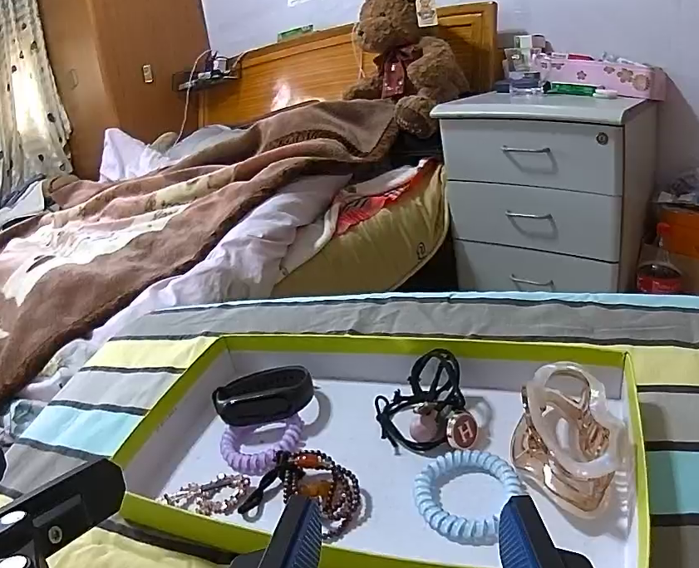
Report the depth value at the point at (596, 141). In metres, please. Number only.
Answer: 0.845
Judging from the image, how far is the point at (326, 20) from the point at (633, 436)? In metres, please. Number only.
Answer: 1.862
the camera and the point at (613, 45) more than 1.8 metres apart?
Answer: no
